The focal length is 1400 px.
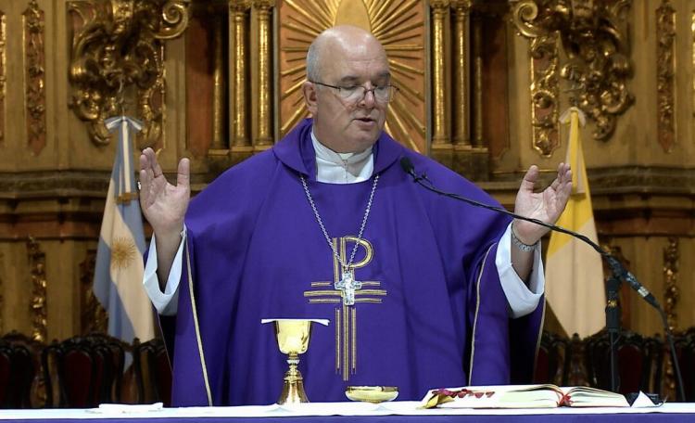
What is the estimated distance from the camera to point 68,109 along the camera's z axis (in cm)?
1105

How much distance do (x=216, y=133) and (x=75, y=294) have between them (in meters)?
1.76

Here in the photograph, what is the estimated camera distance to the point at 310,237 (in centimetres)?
523

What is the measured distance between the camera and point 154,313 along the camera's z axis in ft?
34.6

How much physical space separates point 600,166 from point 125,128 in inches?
146

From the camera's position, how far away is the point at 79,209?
10.9m

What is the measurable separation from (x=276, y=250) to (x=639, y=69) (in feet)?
20.7

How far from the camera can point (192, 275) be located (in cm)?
507

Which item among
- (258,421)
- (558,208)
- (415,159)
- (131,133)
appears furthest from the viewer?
(131,133)

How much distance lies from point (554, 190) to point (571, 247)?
18.0 feet

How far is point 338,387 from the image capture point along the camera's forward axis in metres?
4.92

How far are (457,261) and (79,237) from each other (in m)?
6.26

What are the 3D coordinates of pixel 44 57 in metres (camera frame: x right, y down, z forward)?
(-2.39, -1.22, 11.05)

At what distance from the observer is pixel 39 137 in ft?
36.2

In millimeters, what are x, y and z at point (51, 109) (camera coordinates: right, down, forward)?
(-2331, -799, 11000)

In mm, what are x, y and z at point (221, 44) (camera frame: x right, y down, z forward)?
(-1045, -1384, 11625)

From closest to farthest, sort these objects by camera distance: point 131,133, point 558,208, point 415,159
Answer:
1. point 558,208
2. point 415,159
3. point 131,133

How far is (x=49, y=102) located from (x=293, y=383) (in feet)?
24.1

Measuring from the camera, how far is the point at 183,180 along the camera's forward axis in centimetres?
471

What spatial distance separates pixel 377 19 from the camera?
11148 millimetres

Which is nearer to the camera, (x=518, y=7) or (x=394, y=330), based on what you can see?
(x=394, y=330)

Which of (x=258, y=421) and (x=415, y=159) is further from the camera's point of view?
(x=415, y=159)

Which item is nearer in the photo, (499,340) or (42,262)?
(499,340)
